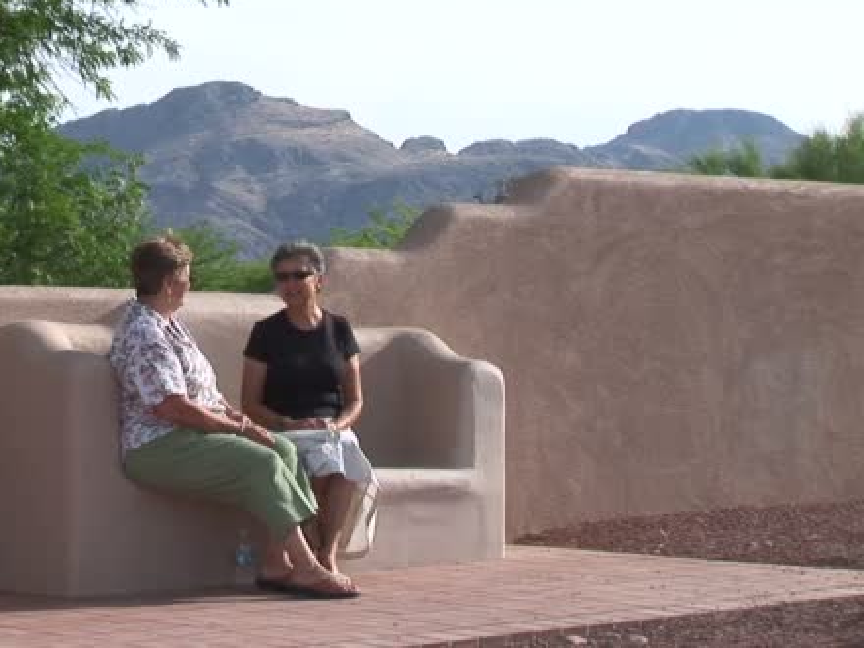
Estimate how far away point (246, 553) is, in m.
9.719
